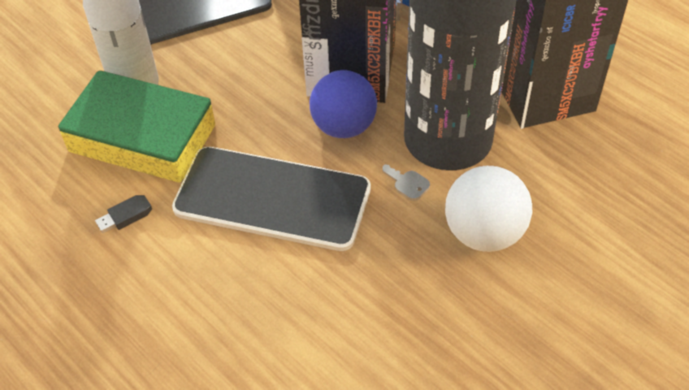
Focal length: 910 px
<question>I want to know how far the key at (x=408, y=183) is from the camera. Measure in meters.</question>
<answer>0.745 meters</answer>
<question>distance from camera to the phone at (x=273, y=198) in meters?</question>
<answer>0.732 meters</answer>
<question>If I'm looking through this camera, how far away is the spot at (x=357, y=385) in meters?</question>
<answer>0.642 meters</answer>
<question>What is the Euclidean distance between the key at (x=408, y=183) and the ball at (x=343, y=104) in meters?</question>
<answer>0.083 meters</answer>
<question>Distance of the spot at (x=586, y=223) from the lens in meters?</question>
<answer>0.721 meters</answer>
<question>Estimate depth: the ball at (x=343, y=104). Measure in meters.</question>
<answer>0.737 meters</answer>
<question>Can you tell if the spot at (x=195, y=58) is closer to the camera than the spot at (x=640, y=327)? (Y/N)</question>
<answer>N</answer>
